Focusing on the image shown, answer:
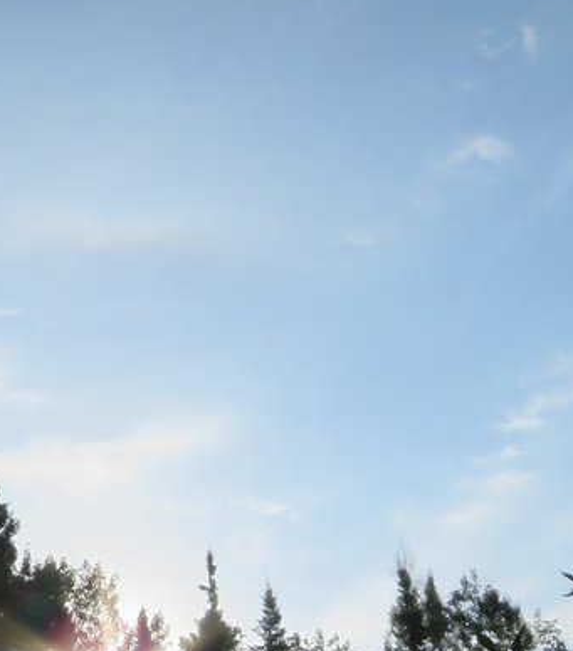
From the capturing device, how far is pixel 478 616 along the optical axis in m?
5.81

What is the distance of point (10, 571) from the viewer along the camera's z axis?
3889 centimetres

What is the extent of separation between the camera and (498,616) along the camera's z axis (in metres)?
4.99

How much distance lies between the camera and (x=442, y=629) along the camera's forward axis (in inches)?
213

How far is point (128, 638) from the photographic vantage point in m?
45.5

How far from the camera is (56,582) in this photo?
129 ft
